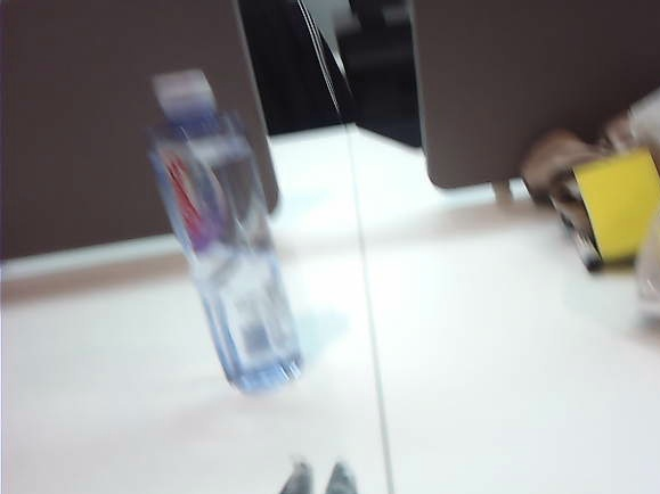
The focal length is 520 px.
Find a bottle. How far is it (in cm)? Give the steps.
Position in the image: (228, 250)
Opposite edges: (179, 242), (265, 217)
Size in pixels = √((265 - 179)² + (242 - 217)²) = 90 px
True size ≈ 6.0 cm
Depth = focal length × true size / size in pixels = 520 × 6.0 / 90 = 34.7 cm
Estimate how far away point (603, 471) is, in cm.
28.8
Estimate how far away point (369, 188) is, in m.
0.848
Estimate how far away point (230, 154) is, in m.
0.332
